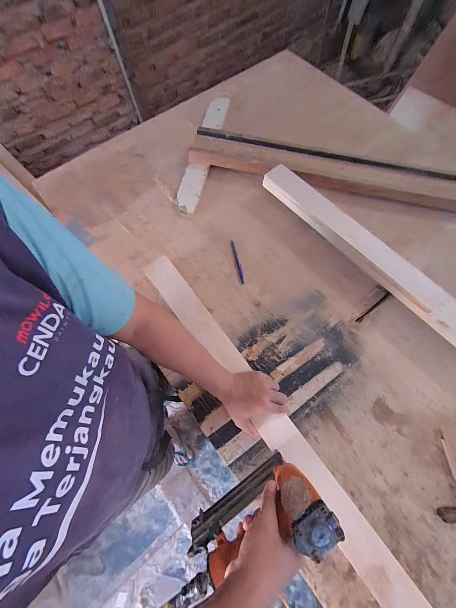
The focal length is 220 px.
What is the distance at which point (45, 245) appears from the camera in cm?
20.2

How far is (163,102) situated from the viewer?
5.636ft

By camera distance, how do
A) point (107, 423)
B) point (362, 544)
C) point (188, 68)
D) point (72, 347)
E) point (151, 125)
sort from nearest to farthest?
point (72, 347) < point (107, 423) < point (362, 544) < point (151, 125) < point (188, 68)

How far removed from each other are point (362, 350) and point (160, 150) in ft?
3.080

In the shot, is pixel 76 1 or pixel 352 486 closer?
pixel 352 486

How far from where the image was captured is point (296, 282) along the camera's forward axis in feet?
2.089

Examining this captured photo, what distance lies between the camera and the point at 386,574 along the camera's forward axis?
0.401 metres

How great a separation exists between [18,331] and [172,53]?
6.409ft

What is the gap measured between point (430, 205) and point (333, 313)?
50.3cm

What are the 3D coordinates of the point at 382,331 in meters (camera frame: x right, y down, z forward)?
(0.421, 0.075, 0.590)

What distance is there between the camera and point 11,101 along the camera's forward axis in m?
1.108

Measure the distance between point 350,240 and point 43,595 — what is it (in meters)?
2.052

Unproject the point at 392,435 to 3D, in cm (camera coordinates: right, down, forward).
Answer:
(38.7, 31.0, 51.0)

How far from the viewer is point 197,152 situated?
2.472 ft

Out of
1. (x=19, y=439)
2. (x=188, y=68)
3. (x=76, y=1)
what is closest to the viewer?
(x=19, y=439)

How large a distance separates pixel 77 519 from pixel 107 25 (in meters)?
2.011

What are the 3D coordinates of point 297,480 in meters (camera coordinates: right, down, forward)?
(0.110, 0.279, 0.344)

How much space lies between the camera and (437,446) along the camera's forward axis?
0.500m

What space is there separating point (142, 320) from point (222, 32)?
7.208 feet

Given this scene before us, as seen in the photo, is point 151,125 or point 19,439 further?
point 151,125

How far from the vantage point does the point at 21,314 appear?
0.567ft

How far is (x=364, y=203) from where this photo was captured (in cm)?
70.5
